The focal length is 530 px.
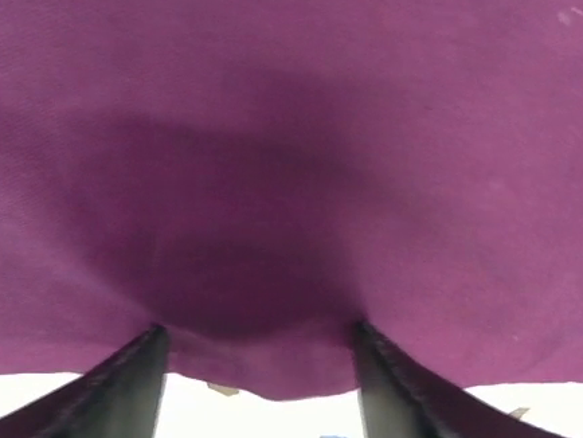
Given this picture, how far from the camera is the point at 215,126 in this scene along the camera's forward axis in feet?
0.347

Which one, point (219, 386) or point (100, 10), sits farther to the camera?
point (219, 386)

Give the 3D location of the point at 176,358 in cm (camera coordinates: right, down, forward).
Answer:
(-3.4, 4.2, 15.5)

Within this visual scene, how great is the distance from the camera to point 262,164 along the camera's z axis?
0.368ft

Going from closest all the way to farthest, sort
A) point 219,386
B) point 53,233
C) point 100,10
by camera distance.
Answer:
1. point 100,10
2. point 53,233
3. point 219,386

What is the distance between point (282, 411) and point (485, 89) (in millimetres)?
127

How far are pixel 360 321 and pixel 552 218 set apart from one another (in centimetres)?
5.6

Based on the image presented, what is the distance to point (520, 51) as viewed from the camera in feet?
0.324

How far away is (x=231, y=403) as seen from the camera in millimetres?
175

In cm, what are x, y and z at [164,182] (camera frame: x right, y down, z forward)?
(-2.7, -0.8, 11.4)

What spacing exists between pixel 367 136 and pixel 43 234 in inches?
3.04

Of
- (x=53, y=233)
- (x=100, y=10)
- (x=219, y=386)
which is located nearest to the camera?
(x=100, y=10)

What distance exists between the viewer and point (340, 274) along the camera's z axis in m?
0.135

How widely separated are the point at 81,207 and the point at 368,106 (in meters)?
0.066

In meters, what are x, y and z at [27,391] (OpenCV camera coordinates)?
(-0.084, 0.055, 0.163)

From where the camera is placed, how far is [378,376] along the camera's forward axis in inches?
4.25

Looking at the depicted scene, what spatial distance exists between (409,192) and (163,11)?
0.207 ft

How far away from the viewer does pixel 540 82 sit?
103 mm

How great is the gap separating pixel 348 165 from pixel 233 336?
6.5 cm

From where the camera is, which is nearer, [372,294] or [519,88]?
[519,88]

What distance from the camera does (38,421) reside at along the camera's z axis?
0.080m

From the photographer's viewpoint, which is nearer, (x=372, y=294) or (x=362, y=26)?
(x=362, y=26)

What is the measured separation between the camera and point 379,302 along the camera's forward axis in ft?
0.468
